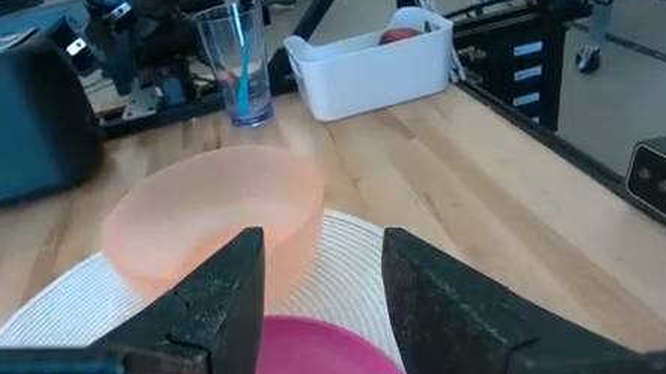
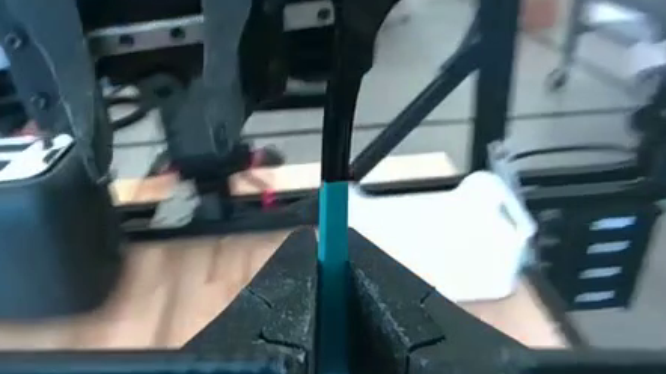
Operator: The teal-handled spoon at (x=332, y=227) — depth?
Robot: About 94 mm.
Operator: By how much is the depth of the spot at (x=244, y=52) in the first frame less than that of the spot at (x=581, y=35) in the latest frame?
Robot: 3100 mm.
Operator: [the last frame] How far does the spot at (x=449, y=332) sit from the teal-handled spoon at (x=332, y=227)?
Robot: About 34 mm.
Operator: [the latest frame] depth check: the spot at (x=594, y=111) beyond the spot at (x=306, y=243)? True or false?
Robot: True.
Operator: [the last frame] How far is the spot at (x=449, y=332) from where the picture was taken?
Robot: About 64 mm.
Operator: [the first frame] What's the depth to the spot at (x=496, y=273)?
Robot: About 364 mm.
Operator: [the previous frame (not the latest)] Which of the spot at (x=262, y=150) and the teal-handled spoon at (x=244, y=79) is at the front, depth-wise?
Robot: The spot at (x=262, y=150).
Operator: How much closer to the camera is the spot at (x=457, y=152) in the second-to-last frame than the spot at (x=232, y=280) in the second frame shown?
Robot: 78 mm.
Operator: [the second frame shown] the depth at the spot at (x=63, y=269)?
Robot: About 490 mm.
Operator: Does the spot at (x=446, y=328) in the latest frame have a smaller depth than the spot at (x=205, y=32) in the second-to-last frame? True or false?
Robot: True.
